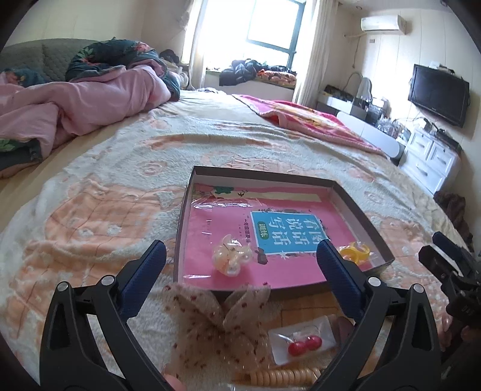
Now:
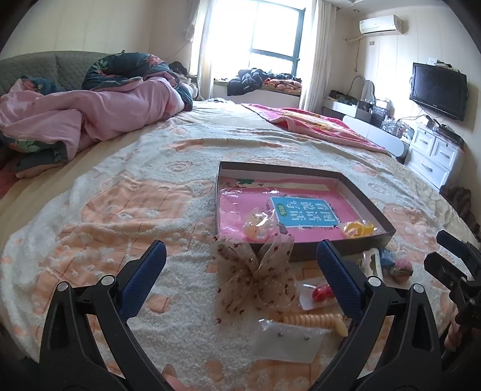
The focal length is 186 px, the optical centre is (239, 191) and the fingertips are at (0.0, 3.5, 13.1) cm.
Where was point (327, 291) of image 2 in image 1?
[306, 345]
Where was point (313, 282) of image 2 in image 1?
[292, 330]
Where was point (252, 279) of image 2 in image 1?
[216, 331]
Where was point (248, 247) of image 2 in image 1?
[210, 296]
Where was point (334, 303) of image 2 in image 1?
[312, 354]
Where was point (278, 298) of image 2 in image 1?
[245, 358]
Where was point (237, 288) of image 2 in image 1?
[196, 344]
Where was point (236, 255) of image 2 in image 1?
[194, 307]
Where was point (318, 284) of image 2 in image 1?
[298, 332]
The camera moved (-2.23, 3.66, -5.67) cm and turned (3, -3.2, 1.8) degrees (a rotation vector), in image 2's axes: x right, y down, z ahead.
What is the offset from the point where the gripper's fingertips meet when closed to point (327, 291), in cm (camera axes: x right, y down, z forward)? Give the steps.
Match in image 1: (306, 345)
Lens distortion: too large to triangulate
Estimated depth ≈ 16.3 cm
Right of the camera ≈ 9.5 cm
Down from the camera ≈ 10.8 cm
From the fingertips = (right, down, depth) - fingertips = (9.5, 10.8, 16.3) - (0.0, 3.5, 13.1) = (9.5, 7.3, 3.2) cm
Between the fingers? no
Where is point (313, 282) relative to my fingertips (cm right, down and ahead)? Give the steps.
Match in image 1: (292, 330)
Lens distortion: too large to triangulate
Estimated depth ≈ 18.4 cm
Right of the camera ≈ 8.5 cm
Down from the camera ≈ 10.5 cm
From the fingertips = (right, down, depth) - fingertips = (8.5, 10.5, 18.4) - (0.0, 3.5, 13.1) = (8.5, 7.0, 5.3) cm
Between the fingers? no
